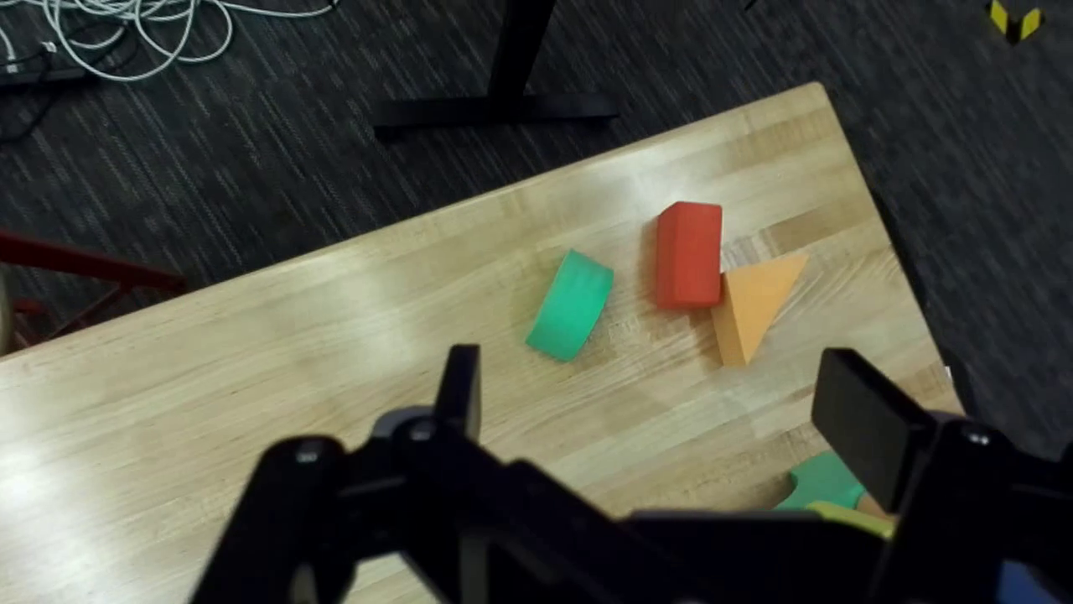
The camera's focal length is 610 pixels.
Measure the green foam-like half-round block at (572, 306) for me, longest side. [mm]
78
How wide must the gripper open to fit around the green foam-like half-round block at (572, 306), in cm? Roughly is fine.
4
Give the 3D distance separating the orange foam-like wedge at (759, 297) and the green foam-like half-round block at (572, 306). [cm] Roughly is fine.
14
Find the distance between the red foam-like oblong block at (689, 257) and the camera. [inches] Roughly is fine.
18
